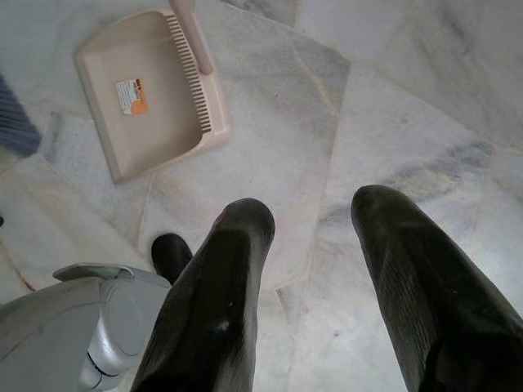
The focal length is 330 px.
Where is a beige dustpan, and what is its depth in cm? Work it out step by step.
Pixel: (148, 71)
Edge pixels: (129, 16), (176, 158)
Size in the image = sqrt((176 - 129)^2 + (158 - 16)^2) = 150 px
True size: about 25.3 cm
Distance from the camera = focal length * true size / size in the image = 330 * 25.3 / 150 = 55.7 cm
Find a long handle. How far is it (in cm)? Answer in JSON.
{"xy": [193, 33], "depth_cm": 39.1}
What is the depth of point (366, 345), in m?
0.654
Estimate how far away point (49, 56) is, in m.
0.608
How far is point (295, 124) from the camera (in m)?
0.649
